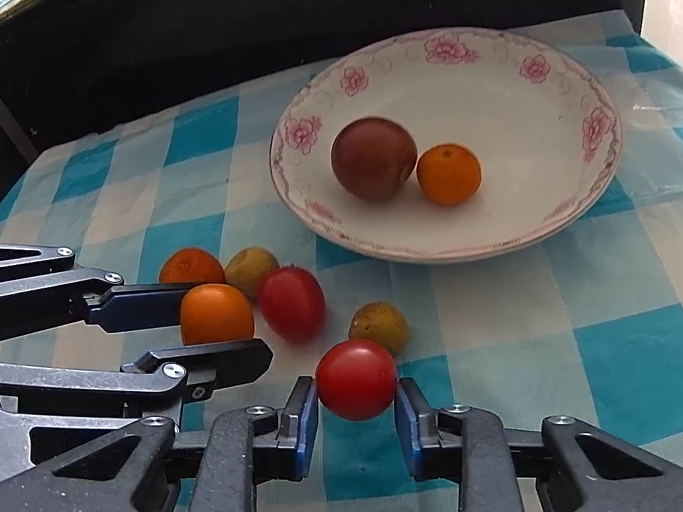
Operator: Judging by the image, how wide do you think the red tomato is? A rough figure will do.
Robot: approx. 3 cm
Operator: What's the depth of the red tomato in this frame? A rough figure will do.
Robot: approx. 20 cm
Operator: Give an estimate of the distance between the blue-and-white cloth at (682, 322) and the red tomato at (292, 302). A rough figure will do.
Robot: approx. 17 cm
